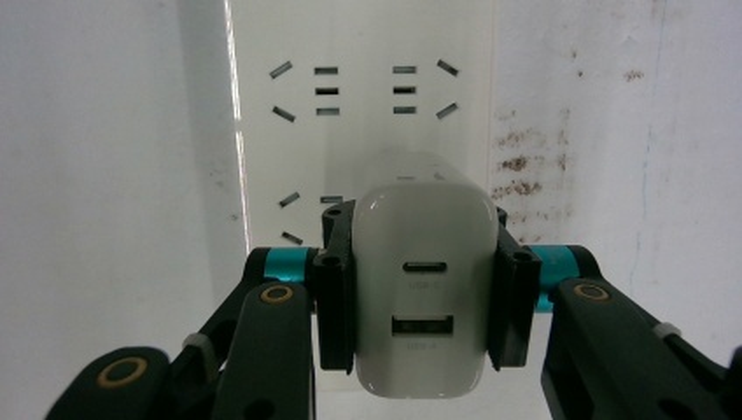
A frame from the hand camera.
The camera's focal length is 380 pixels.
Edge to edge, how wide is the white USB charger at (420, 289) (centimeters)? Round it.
Around 3 cm
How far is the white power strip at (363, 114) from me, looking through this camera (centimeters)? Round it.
Around 13 cm
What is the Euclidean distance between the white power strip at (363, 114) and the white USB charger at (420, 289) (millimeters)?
Around 66 mm
